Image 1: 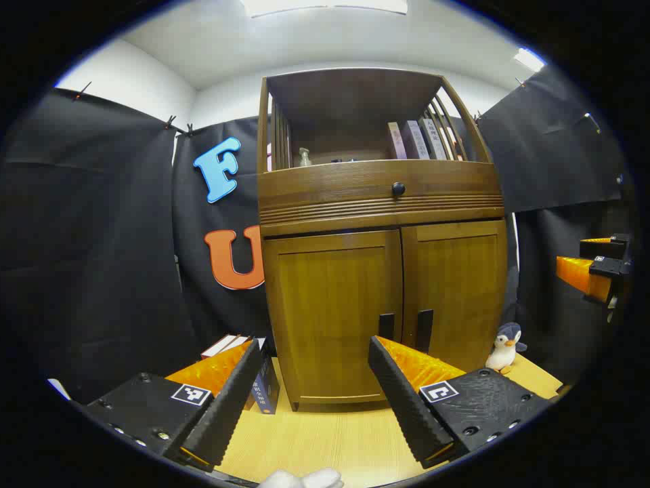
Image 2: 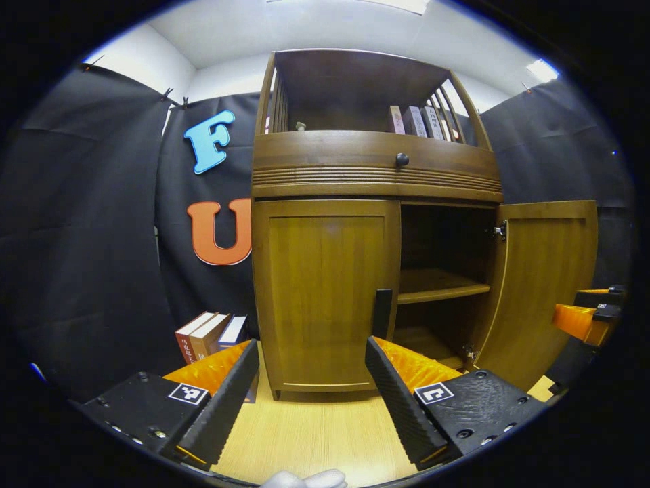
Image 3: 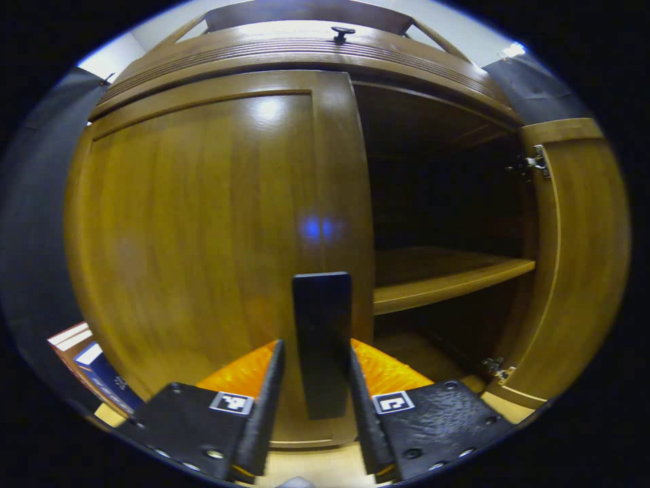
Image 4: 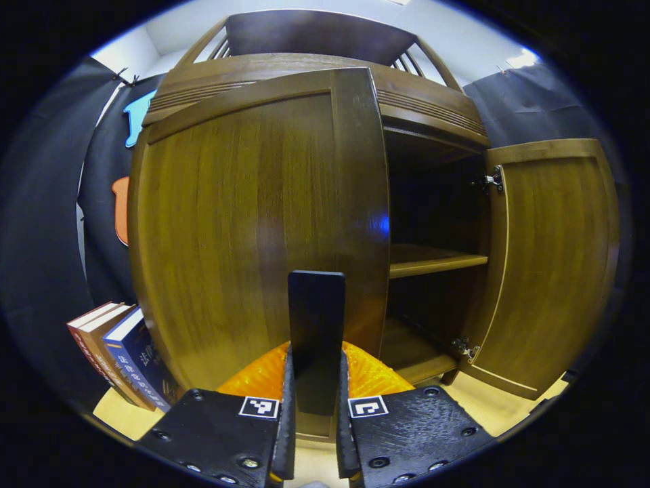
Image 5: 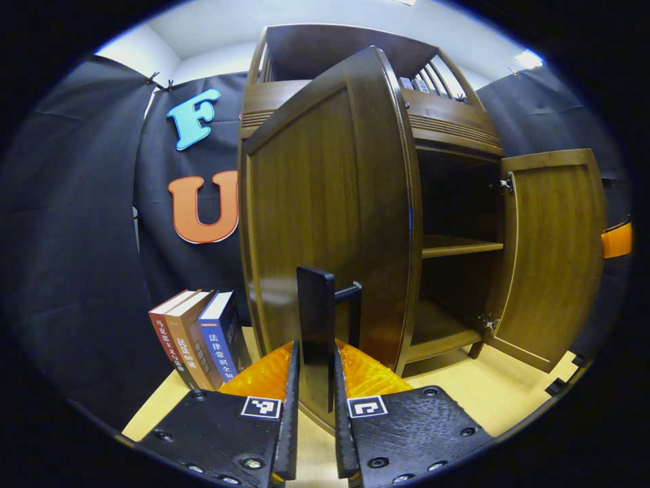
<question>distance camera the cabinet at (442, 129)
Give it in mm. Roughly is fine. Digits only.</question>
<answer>303</answer>
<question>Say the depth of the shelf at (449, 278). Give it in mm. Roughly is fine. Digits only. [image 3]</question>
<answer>178</answer>
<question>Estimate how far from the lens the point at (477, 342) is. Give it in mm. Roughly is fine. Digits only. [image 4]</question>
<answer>286</answer>
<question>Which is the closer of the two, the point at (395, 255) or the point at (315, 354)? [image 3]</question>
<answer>point at (315, 354)</answer>
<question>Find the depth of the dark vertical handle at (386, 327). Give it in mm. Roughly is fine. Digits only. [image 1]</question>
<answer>366</answer>
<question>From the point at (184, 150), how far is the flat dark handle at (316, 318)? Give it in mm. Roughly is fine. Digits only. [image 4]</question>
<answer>190</answer>
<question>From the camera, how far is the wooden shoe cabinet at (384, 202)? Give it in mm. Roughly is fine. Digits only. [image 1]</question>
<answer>383</answer>
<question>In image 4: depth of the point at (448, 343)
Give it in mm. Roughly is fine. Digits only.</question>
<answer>370</answer>
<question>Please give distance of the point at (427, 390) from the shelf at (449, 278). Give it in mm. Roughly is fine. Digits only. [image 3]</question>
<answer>144</answer>
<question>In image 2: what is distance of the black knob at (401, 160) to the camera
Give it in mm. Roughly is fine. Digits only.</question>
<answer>338</answer>
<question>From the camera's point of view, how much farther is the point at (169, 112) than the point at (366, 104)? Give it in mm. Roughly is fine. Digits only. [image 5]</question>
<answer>479</answer>
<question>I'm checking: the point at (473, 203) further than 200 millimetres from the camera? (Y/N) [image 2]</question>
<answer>Y</answer>
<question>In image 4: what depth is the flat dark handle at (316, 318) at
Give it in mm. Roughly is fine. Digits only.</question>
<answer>104</answer>
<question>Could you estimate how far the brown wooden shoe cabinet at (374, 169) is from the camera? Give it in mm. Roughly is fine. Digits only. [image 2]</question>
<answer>353</answer>
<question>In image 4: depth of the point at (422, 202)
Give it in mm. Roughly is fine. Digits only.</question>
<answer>477</answer>
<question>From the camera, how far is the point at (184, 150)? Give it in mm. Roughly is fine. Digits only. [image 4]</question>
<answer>148</answer>
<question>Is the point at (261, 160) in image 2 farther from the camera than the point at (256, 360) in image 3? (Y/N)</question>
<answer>Y</answer>
